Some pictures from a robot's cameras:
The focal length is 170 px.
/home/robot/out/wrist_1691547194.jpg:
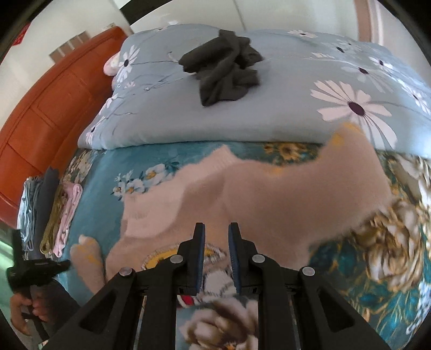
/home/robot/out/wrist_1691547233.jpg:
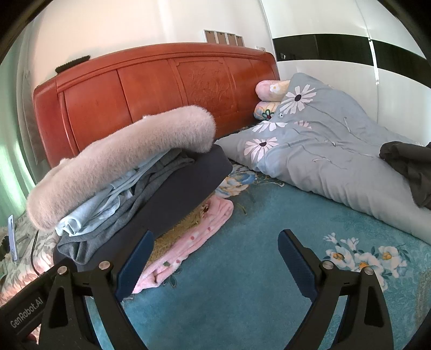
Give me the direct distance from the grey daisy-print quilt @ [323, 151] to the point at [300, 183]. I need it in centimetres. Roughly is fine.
17
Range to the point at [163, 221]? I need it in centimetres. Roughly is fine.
24
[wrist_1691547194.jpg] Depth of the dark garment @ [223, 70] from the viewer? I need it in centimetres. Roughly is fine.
31
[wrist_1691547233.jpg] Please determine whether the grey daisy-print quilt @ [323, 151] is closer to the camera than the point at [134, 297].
nope
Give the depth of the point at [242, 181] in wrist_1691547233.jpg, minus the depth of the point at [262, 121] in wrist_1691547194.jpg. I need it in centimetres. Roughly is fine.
24
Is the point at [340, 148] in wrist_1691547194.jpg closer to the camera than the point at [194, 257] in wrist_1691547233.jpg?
yep
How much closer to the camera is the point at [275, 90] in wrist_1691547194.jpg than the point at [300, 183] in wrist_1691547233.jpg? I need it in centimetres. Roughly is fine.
15
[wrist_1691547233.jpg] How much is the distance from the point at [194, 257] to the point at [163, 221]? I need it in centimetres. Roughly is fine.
12
